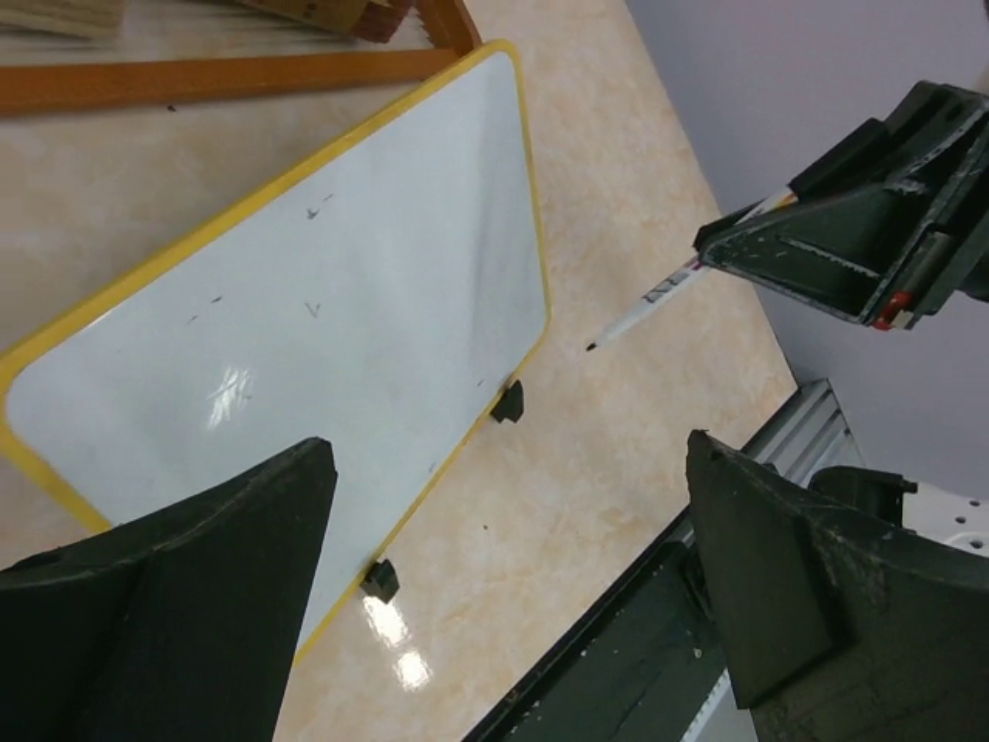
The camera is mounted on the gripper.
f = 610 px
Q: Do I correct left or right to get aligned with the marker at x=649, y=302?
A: right
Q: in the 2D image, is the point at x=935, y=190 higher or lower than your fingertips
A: higher
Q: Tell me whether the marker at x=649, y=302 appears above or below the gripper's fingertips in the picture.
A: above
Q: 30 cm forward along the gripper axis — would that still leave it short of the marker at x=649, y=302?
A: no
